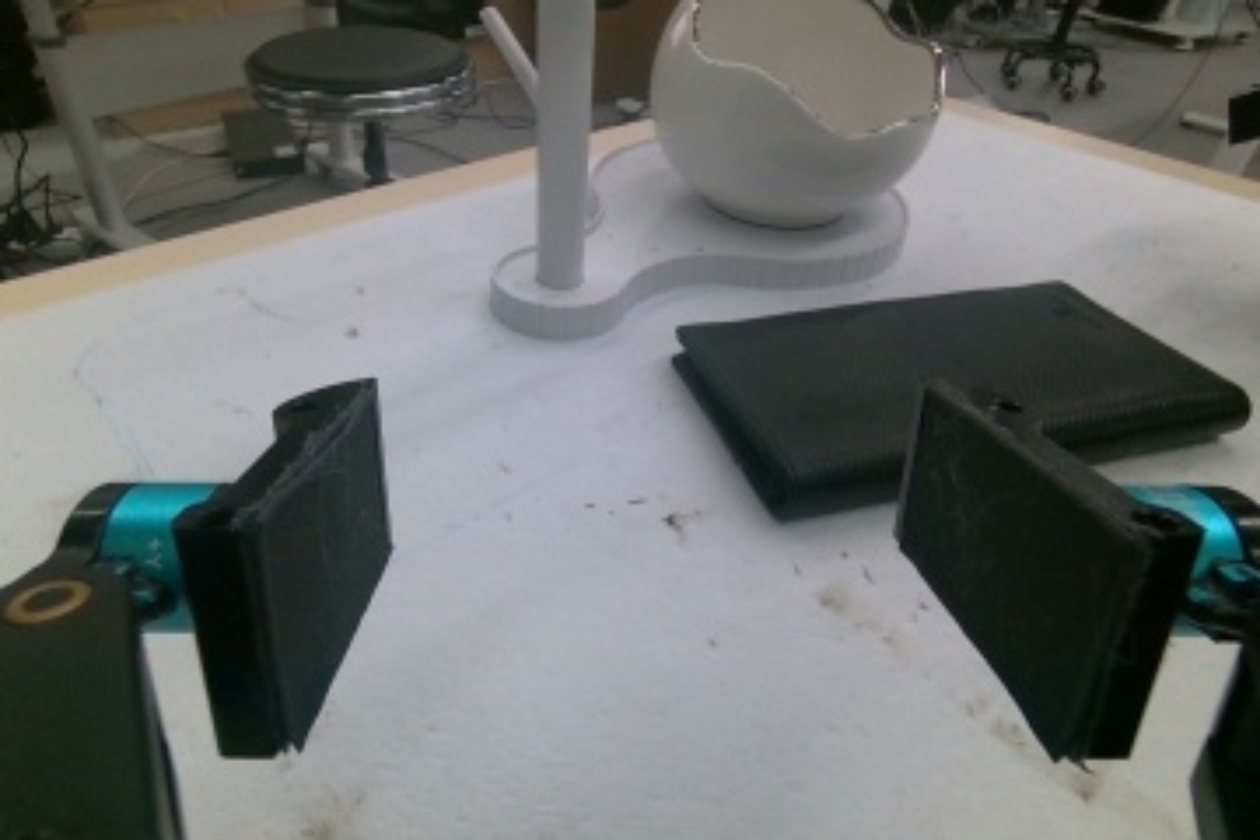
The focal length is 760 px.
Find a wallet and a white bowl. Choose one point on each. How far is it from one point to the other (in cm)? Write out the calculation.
Wallet: at (806, 379), depth ≈ 26.7 cm
White bowl: at (785, 138), depth ≈ 32.1 cm
Gap across the image ≈ 10.6 cm
Depth gap = 32.1 - 26.7 = 5.4 cm
Straight-line distance = √(gap across the image² + depth gap²) = √(10.6² + 5.4²) = 11.9 cm
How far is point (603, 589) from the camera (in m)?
0.21
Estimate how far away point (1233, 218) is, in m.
0.46
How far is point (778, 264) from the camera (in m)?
0.35
